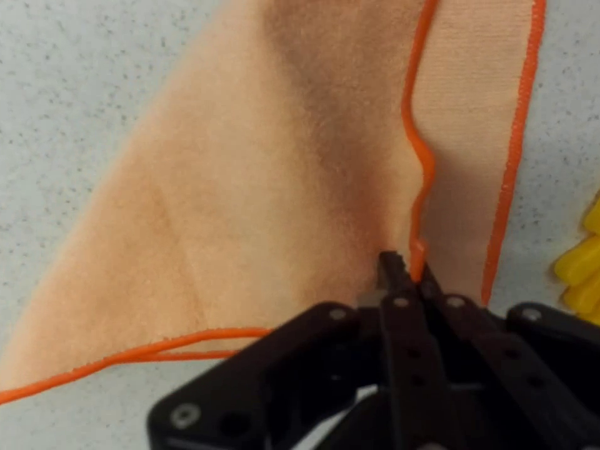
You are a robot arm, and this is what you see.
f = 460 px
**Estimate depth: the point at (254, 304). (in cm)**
I'd say 22.9 centimetres.

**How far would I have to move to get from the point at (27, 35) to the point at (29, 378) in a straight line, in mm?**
approx 172 millimetres

